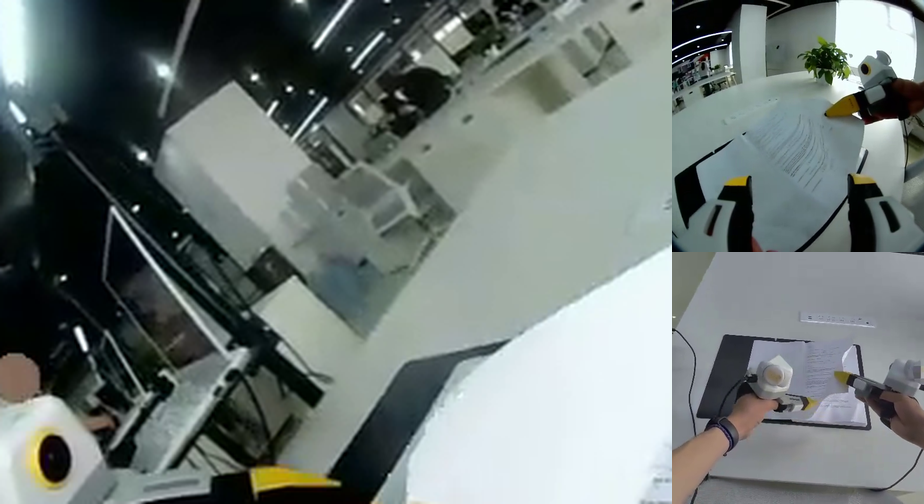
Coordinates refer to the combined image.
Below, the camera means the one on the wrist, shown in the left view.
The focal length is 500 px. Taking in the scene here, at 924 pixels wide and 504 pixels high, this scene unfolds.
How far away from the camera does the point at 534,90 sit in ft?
8.834

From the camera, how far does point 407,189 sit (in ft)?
10.706

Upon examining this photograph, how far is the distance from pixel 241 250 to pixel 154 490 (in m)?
4.683

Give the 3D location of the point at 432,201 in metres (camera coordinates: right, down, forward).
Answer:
(0.649, -0.344, 3.279)

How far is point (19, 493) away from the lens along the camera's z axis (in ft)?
0.523

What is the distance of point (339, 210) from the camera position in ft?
12.528

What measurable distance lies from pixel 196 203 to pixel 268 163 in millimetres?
838

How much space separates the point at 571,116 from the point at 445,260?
39.8 cm

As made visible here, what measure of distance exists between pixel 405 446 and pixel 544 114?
2.745 m

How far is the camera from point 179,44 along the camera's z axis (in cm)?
376.9

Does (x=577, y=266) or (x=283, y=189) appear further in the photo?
(x=283, y=189)

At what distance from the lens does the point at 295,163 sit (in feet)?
15.805

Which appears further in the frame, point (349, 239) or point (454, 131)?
point (349, 239)

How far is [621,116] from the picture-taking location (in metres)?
0.625

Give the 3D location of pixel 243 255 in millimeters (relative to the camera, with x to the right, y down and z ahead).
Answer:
(-917, 27, 4849)

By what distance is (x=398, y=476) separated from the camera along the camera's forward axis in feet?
1.216

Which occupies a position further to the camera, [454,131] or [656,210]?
[454,131]
